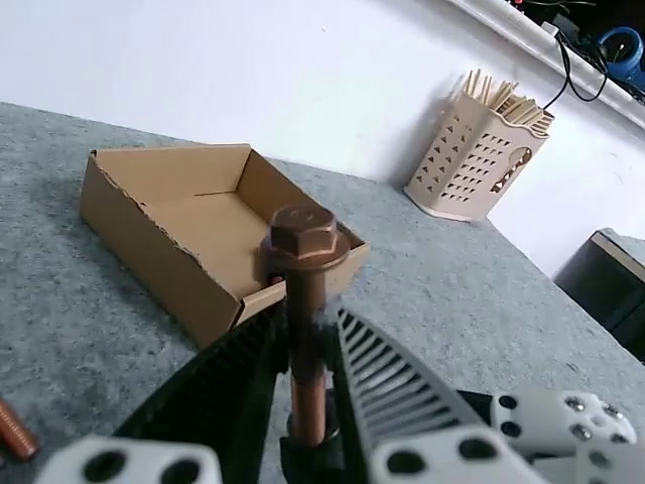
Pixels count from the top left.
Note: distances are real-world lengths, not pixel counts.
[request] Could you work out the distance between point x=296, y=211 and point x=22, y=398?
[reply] Approximately 18.0 centimetres.
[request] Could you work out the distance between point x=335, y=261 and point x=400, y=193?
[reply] Approximately 56.7 centimetres.
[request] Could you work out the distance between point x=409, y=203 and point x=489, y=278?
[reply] Approximately 15.4 centimetres.
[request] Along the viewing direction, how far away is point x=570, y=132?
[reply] Approximately 75.7 centimetres.
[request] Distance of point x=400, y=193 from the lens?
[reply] Approximately 65.4 centimetres.
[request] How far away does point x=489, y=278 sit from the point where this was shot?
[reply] Approximately 55.0 centimetres.
